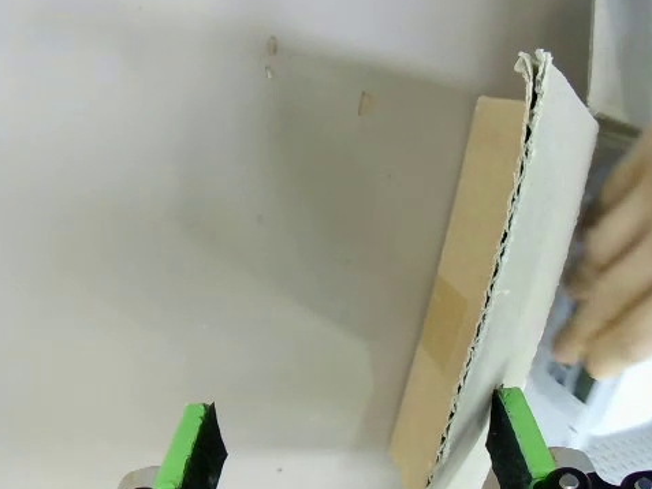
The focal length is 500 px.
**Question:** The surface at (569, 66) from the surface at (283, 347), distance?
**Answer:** 25.7 centimeters.

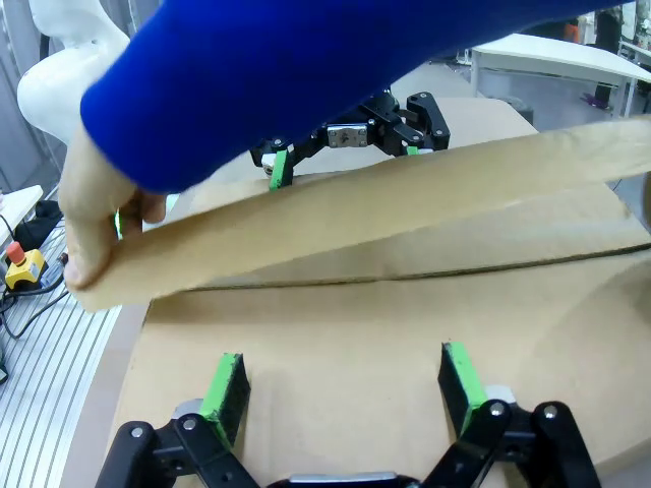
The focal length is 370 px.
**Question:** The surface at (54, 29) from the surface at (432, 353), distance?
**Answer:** 62.9 centimeters.

